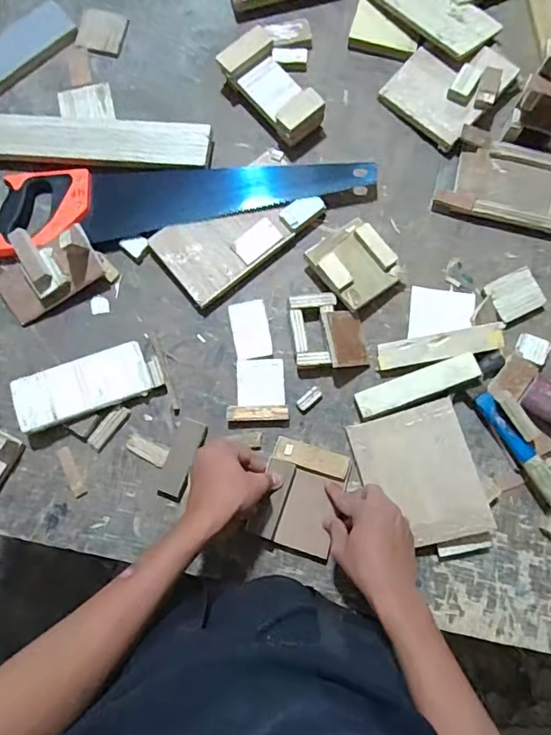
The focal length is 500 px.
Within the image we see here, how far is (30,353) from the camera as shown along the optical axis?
683 millimetres

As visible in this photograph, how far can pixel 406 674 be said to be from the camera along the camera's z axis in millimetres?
447

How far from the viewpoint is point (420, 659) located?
1.474 feet

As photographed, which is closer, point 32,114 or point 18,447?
point 18,447

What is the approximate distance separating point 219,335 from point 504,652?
1302mm

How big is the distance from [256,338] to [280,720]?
1.435 feet

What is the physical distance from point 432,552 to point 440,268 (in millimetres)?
369

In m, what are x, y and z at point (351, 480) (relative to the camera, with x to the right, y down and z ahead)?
(0.095, 0.141, 0.631)

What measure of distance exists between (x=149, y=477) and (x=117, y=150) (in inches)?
17.70

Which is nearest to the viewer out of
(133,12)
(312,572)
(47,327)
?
(312,572)

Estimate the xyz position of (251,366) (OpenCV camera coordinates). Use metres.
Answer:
(-0.031, -0.002, 0.655)

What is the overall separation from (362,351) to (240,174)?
12.00 inches

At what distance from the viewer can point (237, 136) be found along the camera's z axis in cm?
73.6

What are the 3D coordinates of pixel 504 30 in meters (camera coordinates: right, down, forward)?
(0.346, -0.509, 0.760)

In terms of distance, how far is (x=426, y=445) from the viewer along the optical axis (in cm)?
61.1

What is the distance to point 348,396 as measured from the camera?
2.165ft

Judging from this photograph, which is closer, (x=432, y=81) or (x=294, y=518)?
(x=294, y=518)

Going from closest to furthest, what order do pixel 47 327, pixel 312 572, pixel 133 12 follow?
pixel 312 572 < pixel 47 327 < pixel 133 12

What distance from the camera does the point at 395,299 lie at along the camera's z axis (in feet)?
2.232

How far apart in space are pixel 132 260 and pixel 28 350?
18.5 centimetres

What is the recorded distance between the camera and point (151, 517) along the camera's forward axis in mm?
639

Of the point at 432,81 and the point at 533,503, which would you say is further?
the point at 432,81

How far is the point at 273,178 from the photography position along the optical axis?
713mm
